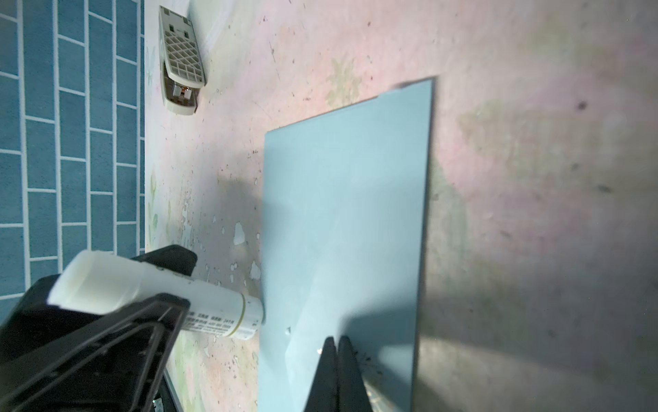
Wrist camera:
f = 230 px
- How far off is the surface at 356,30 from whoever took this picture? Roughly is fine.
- roughly 10 centimeters
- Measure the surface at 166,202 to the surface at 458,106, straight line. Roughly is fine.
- roughly 43 centimeters
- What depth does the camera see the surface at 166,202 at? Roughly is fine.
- roughly 37 centimeters
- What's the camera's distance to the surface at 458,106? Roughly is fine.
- roughly 7 centimeters
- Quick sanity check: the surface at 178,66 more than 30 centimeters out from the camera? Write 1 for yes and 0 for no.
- 0
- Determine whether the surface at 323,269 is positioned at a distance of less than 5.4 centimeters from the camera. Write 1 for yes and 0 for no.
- 0
